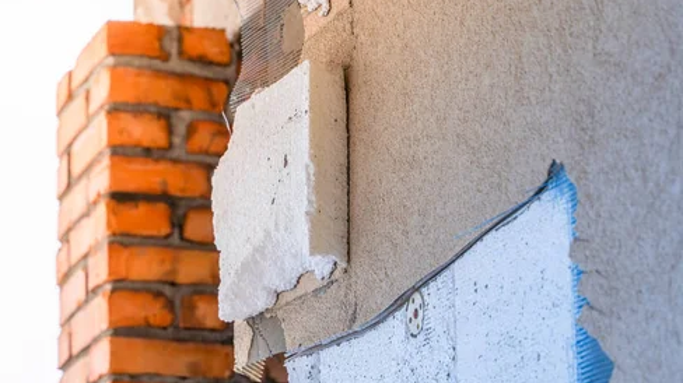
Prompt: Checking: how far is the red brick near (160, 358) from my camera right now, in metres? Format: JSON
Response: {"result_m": 3.557}

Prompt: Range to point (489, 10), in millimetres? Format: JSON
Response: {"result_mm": 2443}

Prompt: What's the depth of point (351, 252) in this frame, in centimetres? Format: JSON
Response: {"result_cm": 274.7}

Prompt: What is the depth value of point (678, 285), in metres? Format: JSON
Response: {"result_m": 2.130}

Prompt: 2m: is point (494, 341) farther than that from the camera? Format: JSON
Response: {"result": true}

